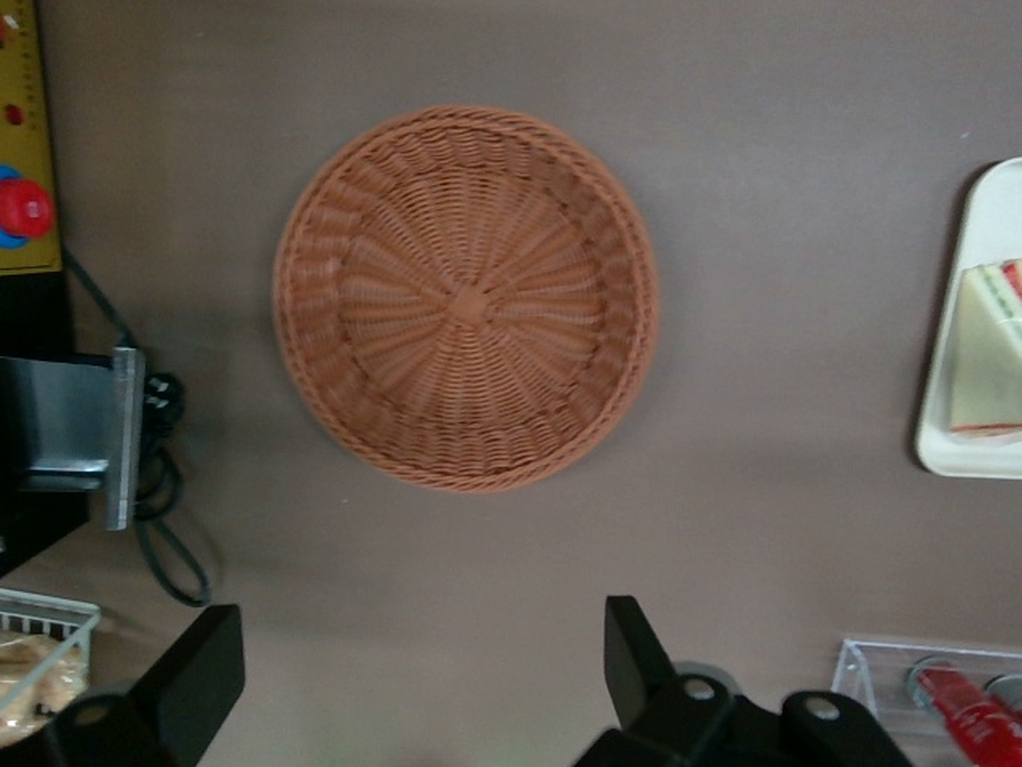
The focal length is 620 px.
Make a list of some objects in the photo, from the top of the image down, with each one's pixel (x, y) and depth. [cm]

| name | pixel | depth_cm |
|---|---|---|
| clear plastic tray | [992, 221] | 49.6 |
| round wicker basket | [465, 298] | 51.1 |
| metal bracket | [74, 424] | 49.1 |
| white plastic basket | [67, 622] | 58.6 |
| clear plastic tray | [872, 673] | 60.8 |
| red can | [984, 729] | 52.5 |

